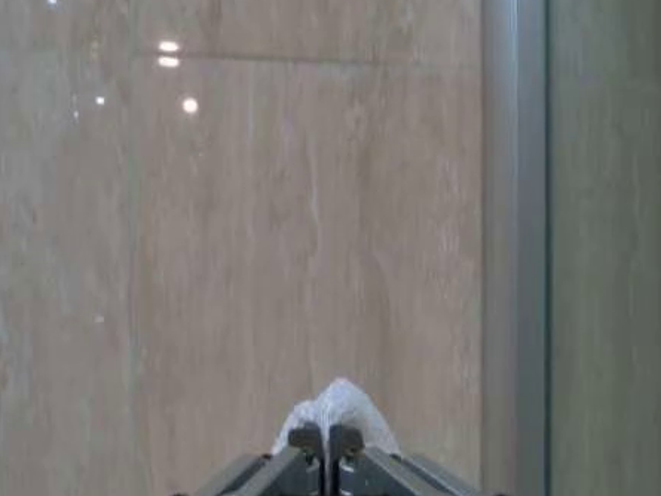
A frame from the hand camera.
Checking: how far is pixel x=535, y=392 from my camera right now? Don't use digits.

thirty-four centimetres

From the camera, how far is pixel x=444, y=275? Don't use digits.

thirty-seven centimetres

is pixel x=652, y=220 closer than 20 centimetres to the camera

no

What's the depth to pixel x=167, y=282? Don't use digits.

thirty-three centimetres

quick q: pixel x=132, y=60 under 40 centimetres from the cam?

yes

